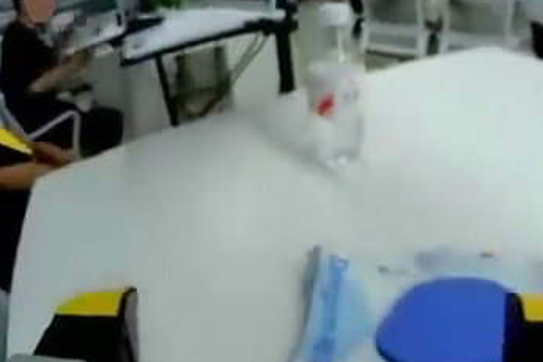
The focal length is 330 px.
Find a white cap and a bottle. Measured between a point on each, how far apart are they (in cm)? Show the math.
White cap: at (337, 14), depth ≈ 31.2 cm
Bottle: at (334, 74), depth ≈ 32.7 cm
Difference in the image plane ≈ 5.9 cm
Depth difference = 32.7 - 31.2 = 1.5 cm
Distance = √(difference in the image plane² + depth difference²) = √(5.9² + 1.5²) = 6.1 cm
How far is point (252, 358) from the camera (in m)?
0.18
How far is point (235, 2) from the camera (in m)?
0.65
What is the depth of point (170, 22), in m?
0.67
